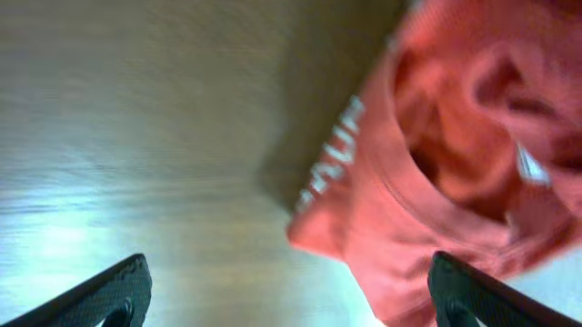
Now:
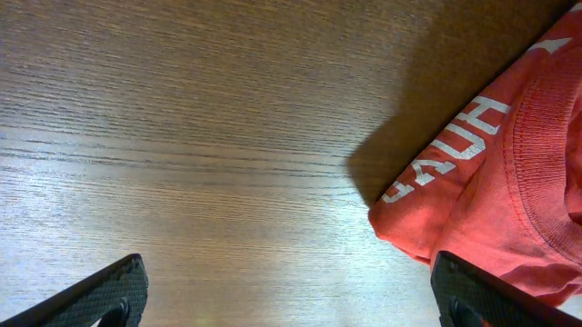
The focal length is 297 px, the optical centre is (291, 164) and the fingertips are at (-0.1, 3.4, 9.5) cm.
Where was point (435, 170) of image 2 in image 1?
[327, 175]
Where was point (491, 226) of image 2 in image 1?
[375, 221]
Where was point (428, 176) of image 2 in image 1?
[322, 182]
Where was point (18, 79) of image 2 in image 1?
out of view
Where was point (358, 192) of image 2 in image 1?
[279, 205]
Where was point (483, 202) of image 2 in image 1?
[361, 199]
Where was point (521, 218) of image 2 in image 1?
[399, 210]
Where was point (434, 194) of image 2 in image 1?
[329, 199]
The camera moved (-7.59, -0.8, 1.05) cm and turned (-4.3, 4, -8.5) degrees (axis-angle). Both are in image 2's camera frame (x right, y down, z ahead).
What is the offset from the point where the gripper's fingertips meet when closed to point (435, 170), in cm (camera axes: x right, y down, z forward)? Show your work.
In image 1: (327, 175)
Lens distortion: small
Without the rotation = (327, 175) rotated by (4.3, -4, 8.5) degrees = (306, 156)
Shift in x = 306 - 435 = -129 px
Pixels from centre = 306 - 291 = 15 px
Depth = (focal length · move right - pixels from centre · move ahead) / shift = (297 · (-7.59) - 15 · 1.05) / (-129) = (-2254.23 - 15.75) / (-129) = -2269.98 / (-129) = 17.6 cm
Right of the camera = (x - centre x) · depth / focal length = (435 - 291) · 17.6 / 297 = 8.5 cm
Down from the camera = (y - centre y) · depth / focal length = (170 - 164) · 17.6 / 297 = 0.4 cm
From the fingertips = (right, down, depth) - fingertips = (8.5, 0.4, 17.6) - (-0.1, 3.4, 9.5) = (8.6, -3.0, 8.1) cm
Would the fingertips close on that exact spot? no
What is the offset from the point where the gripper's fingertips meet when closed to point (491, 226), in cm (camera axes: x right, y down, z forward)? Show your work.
In image 1: (375, 221)
Lens distortion: small
Without the rotation = (375, 221) rotated by (4.3, -4, 8.5) degrees = (345, 207)
Shift in x = 345 - 491 = -146 px
Pixels from centre = 345 - 291 = 54 px
Depth = (focal length · move right - pixels from centre · move ahead) / shift = (297 · (-7.59) - 54 · 1.05) / (-146) = (-2254.23 - 56.7) / (-146) = -2310.93 / (-146) = 15.8 cm
Right of the camera ≈ 10.8 cm
Down from the camera ≈ 3.4 cm
From the fingertips = (right, down, depth) - fingertips = (10.8, 3.4, 15.8) - (-0.1, 3.4, 9.5) = (10.9, 0.0, 6.3) cm
Would the fingertips close on that exact spot? no
